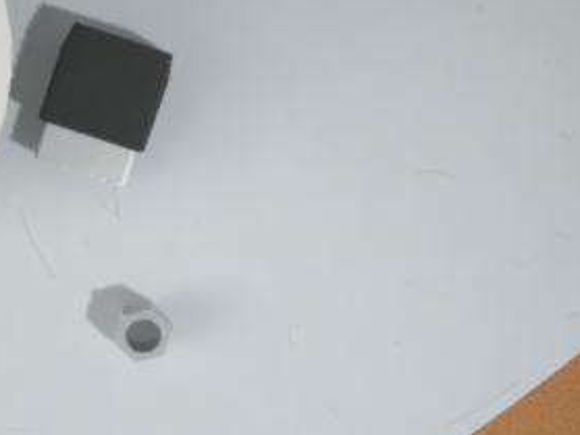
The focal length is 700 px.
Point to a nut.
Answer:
(142, 348)

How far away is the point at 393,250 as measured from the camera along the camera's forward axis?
0.602 feet

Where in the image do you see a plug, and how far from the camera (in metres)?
(100, 103), 0.151 metres

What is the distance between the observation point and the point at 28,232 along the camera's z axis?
0.528 feet

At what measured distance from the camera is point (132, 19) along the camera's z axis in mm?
157

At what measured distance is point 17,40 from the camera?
15.2cm

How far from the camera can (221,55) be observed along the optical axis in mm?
164

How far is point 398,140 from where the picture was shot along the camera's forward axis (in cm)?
17.8

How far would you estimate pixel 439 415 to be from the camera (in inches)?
7.79
